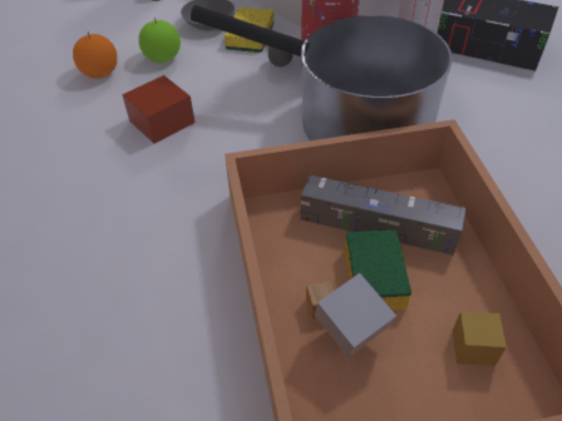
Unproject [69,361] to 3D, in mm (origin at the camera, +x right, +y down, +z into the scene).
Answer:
(-228, 163, 587)

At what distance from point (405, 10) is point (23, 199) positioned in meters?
0.63

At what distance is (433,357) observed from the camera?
58.2 cm

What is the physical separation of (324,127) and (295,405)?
0.39m

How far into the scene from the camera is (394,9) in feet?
3.29

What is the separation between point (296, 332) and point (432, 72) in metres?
0.45

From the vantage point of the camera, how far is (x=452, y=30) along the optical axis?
94.6cm

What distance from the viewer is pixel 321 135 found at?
789mm

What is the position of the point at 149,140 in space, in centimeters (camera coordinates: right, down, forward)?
(-19.5, -10.3, 83.3)

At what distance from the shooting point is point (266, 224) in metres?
0.71

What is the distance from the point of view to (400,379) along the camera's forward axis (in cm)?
56.6

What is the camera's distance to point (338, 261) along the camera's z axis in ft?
2.20

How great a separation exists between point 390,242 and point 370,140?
0.472 ft

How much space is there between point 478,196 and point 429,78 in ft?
0.79

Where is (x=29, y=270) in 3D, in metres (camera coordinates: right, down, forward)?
(-0.308, 0.073, 0.673)

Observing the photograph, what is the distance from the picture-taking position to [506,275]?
0.64 m

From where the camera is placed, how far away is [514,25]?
0.90 m
